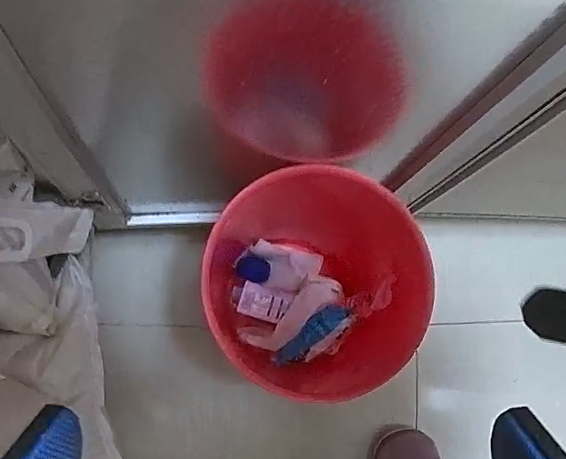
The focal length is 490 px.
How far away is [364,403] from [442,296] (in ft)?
0.632

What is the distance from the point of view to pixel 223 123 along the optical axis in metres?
0.363

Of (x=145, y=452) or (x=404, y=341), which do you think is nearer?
(x=404, y=341)

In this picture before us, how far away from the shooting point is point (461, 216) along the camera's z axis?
69.8 cm

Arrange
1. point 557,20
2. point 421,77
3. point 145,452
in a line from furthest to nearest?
point 145,452 → point 421,77 → point 557,20

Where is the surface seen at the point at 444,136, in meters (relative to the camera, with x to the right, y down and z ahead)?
(0.139, -0.082, 0.395)

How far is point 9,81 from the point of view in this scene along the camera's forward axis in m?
0.240

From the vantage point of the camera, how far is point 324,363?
20.52 inches

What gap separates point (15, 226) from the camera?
37.7cm

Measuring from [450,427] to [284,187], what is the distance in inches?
17.35

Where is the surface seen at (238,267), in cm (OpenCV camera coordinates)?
(-5.2, 4.4, 55.5)

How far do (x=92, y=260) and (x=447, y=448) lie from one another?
57.0cm

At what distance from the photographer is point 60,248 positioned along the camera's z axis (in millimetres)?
448

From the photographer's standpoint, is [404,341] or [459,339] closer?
[404,341]

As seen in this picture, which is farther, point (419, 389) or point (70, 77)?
point (419, 389)

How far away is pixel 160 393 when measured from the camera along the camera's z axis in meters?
0.587

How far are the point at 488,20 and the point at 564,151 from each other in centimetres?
24.1

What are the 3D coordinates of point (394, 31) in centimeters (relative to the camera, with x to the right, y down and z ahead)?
(6.3, -11.3, 25.2)

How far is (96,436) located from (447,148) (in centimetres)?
43.8

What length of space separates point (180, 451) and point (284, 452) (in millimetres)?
138

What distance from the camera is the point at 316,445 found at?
1.971 feet

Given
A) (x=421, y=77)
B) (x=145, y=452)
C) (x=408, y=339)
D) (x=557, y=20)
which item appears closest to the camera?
(x=557, y=20)

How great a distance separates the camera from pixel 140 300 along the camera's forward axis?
611 mm
